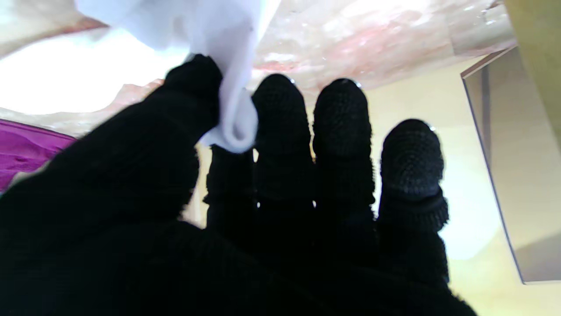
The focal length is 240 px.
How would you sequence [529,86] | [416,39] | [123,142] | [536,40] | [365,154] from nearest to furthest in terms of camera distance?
[123,142]
[365,154]
[536,40]
[416,39]
[529,86]

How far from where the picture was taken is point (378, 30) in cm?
21.4

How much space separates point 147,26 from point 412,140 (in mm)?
160

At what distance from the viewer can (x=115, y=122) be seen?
0.204 ft

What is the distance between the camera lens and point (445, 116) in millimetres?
412

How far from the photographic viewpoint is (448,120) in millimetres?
412

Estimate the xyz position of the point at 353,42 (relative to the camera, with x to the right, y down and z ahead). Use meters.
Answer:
(0.066, -0.106, 0.225)

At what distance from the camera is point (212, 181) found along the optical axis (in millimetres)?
122

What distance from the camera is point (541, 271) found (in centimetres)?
39.5

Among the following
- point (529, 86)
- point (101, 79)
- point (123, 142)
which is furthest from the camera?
point (529, 86)

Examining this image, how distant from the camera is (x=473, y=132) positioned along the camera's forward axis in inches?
15.81

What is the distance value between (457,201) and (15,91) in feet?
1.954

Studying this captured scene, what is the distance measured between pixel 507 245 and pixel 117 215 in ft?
1.892

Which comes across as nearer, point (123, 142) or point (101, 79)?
point (123, 142)

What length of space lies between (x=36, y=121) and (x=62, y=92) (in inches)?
3.61

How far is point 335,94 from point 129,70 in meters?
0.176

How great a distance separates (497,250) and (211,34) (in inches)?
22.15

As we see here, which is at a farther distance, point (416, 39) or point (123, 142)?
point (416, 39)

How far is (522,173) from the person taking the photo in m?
0.386

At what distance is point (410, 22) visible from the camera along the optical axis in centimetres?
20.9

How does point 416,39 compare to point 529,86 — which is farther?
point 529,86

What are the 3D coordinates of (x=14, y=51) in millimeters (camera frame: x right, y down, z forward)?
(-161, -61, 139)

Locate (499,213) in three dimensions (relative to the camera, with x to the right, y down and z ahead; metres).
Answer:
(0.375, 0.102, 0.410)
